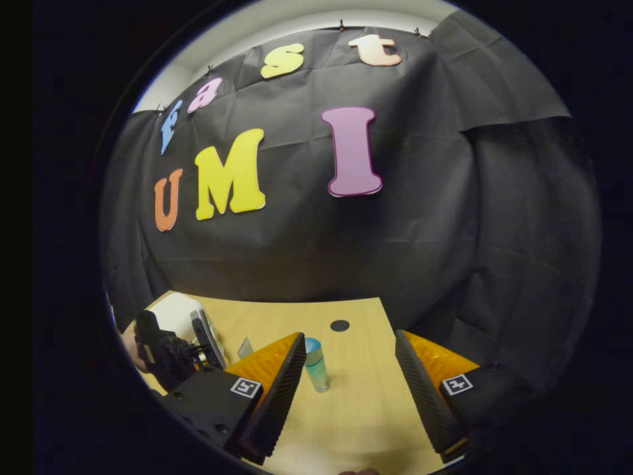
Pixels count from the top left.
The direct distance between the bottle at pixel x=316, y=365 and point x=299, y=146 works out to 66 cm.
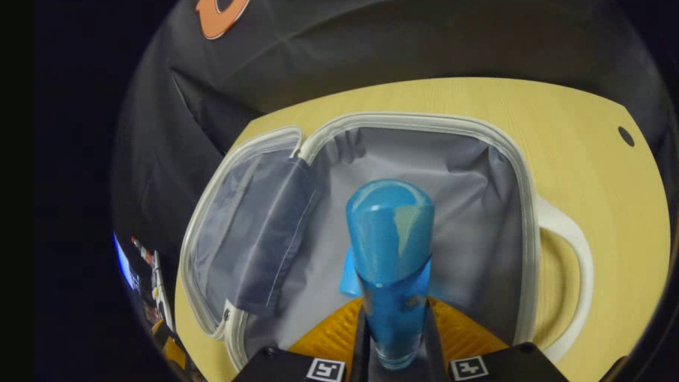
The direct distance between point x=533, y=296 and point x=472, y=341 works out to 6 cm.
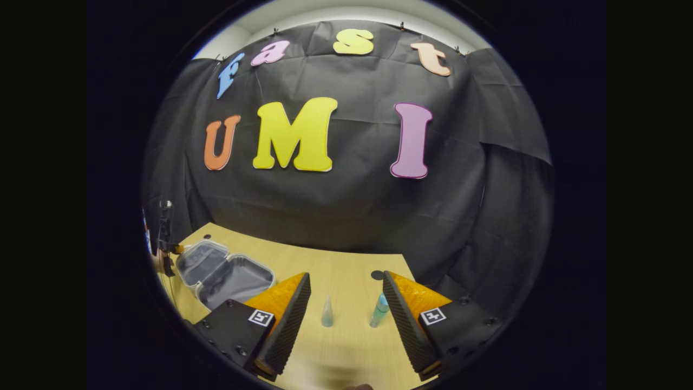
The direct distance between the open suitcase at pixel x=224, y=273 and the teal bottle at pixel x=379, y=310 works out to 53 cm.
